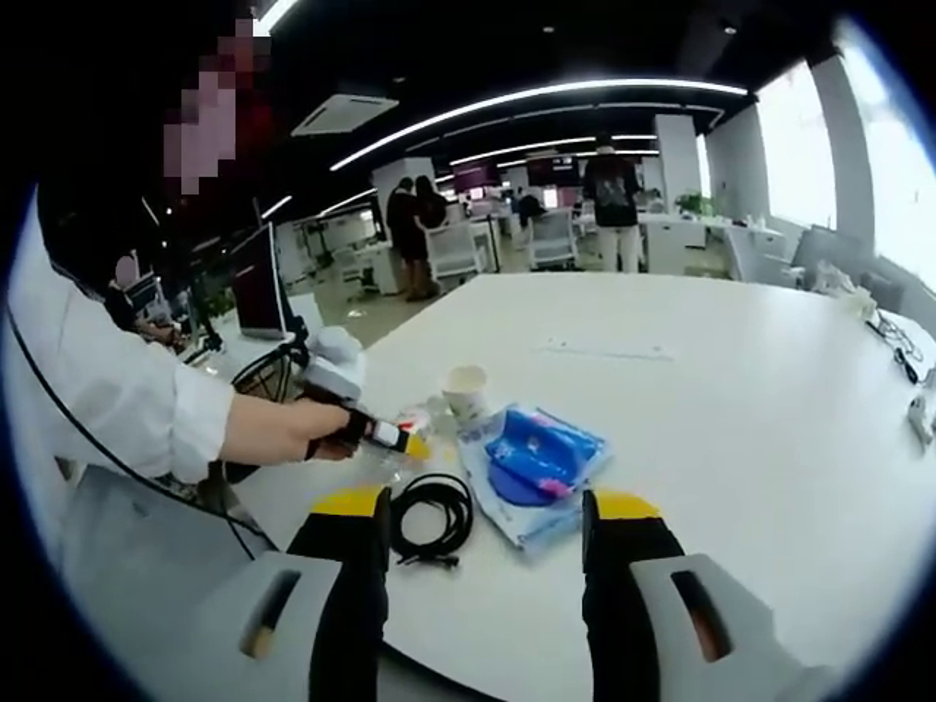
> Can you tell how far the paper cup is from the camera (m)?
~0.5 m
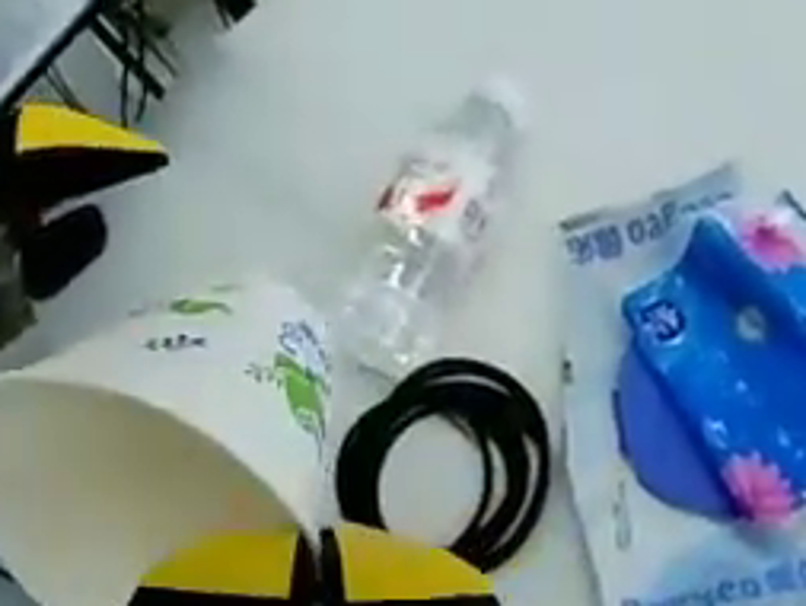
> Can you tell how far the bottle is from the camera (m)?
~0.3 m
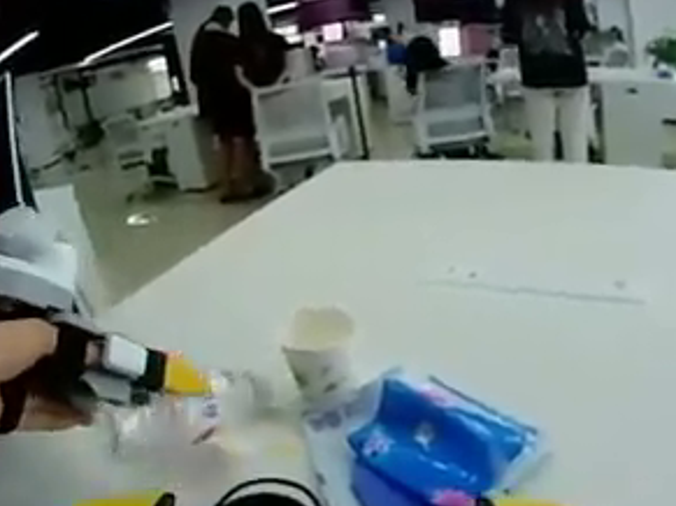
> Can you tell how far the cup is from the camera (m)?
~0.5 m
